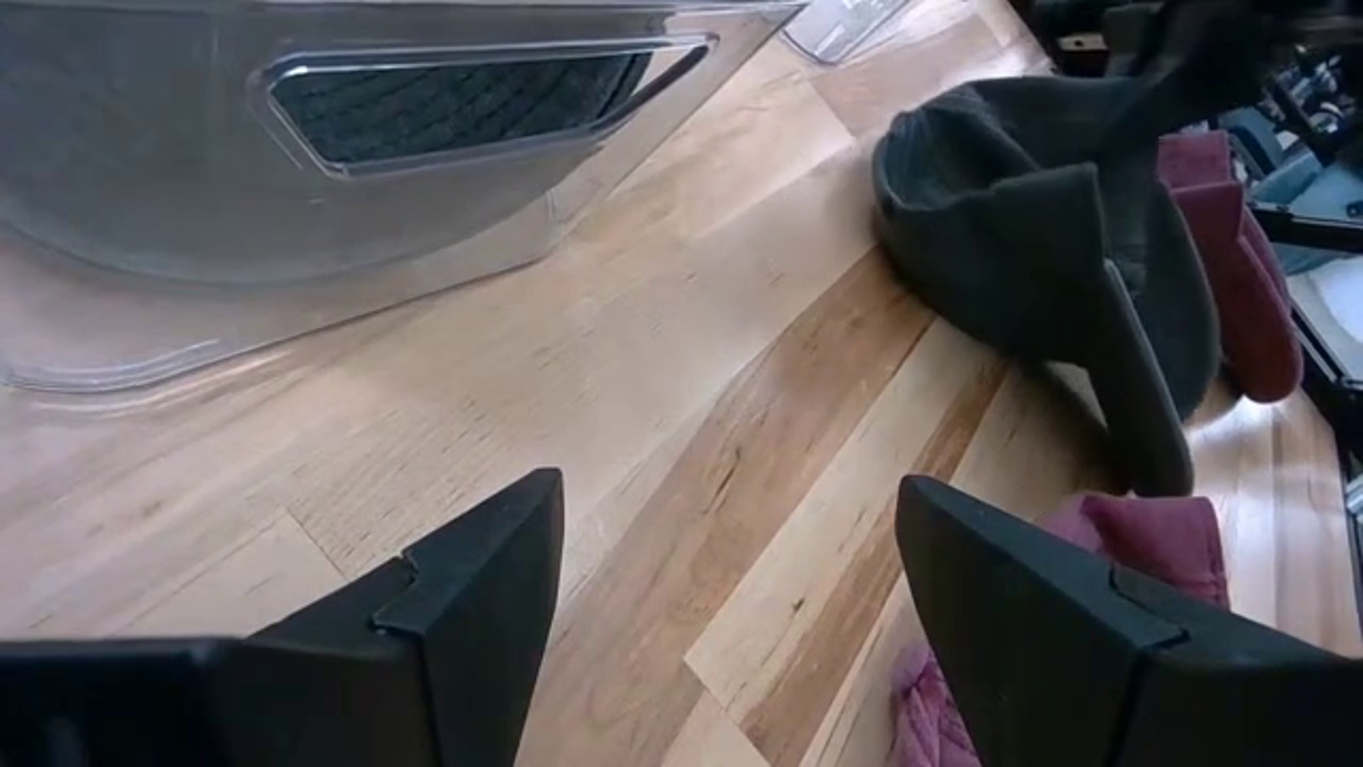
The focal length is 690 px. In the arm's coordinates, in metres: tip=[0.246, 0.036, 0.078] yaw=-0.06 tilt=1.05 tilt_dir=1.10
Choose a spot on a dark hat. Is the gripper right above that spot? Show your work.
Dark hat: at (1033, 233)
Spot straight below the gripper: (552, 612)
Gap right in the image ≈ 0.151 m
Gap up in the image ≈ 0.151 m
Image right, in the arm's axes = (cos(yaw), sin(yaw)) = (cos(-0.06), sin(-0.06)) = (0.998, -0.060)
Image up, in the arm's axes = (-sin(yaw), cos(yaw)) = (0.060, 0.998)
Move = gap right × image right + gap up × image up = 0.151 × (0.998, -0.060) + 0.151 × (0.060, 0.998) = (0.160, 0.142) m
Target = tip + move = (0.246, 0.036) + (0.160, 0.142) = (0.406, 0.178) m
Distance to move = √(0.160² + 0.142²) = 0.214 m
Lined up (within 0.02 m)? 0.214 ≥ 0.02, so no
